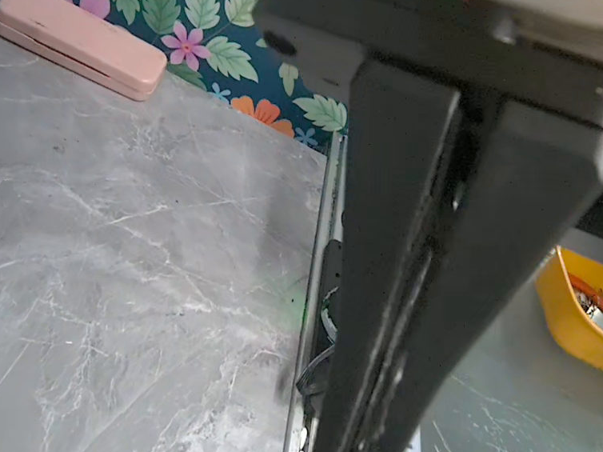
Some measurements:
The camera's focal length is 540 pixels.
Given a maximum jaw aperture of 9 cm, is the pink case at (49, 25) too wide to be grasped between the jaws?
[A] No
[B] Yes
A
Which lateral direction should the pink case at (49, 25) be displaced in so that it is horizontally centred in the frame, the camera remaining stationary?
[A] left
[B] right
B
